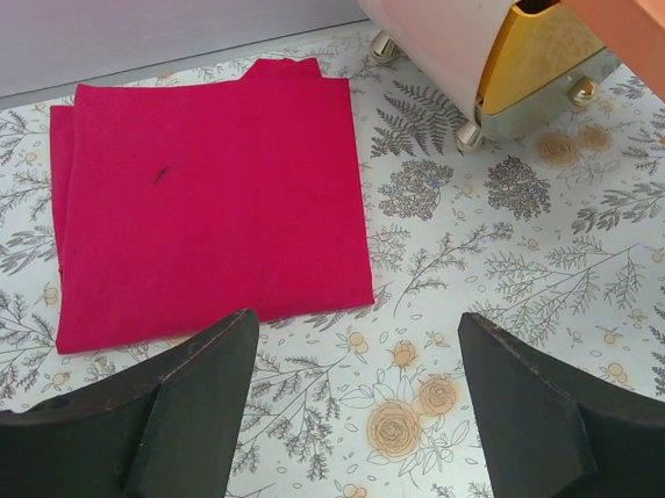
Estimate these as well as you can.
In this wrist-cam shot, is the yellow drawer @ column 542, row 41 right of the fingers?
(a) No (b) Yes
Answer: b
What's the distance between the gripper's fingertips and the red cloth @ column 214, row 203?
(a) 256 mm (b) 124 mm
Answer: a
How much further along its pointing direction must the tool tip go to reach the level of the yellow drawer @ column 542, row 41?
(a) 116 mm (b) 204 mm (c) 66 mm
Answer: b
